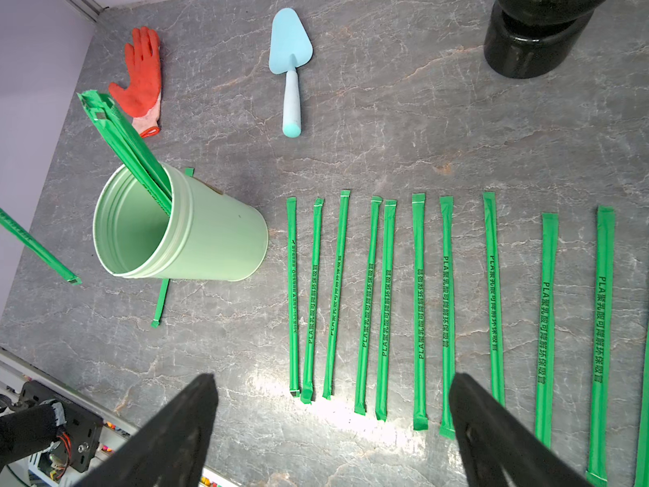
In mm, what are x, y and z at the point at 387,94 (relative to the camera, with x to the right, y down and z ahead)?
(84, -185, 358)

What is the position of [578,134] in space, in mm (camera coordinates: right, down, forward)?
(267, -107, 279)

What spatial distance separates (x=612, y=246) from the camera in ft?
0.836

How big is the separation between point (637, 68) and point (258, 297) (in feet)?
1.594

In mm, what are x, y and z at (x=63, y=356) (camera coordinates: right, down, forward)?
(-449, 180, 485)

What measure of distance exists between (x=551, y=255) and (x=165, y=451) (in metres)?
0.338

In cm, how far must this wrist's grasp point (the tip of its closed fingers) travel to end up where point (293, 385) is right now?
26.9

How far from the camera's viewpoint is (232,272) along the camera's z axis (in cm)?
35.4

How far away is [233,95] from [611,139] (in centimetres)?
49.6

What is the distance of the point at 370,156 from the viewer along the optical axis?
35.3 cm

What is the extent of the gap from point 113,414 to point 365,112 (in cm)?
55.9

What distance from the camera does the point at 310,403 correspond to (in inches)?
12.93

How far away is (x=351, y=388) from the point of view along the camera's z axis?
31.8 centimetres

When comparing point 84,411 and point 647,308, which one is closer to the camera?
point 647,308

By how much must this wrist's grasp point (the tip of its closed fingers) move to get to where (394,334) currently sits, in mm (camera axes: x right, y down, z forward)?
(77, 47, 215)

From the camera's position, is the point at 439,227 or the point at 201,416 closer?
the point at 201,416

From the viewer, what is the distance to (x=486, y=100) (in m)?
0.315

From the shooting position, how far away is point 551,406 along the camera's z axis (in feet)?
0.833

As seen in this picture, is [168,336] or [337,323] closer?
[337,323]

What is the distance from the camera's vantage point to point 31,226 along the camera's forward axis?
0.578 m

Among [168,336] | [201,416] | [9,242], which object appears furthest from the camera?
[9,242]

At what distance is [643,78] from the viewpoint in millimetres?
266

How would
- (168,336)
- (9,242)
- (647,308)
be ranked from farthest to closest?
(9,242) > (168,336) > (647,308)

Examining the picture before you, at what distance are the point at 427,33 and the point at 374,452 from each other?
1.577 ft

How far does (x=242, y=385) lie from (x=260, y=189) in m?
0.250

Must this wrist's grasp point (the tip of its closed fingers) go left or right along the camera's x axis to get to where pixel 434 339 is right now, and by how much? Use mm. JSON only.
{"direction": "right", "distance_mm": 117}

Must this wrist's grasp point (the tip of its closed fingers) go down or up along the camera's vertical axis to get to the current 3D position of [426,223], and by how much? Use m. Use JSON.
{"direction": "up", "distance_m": 0.071}
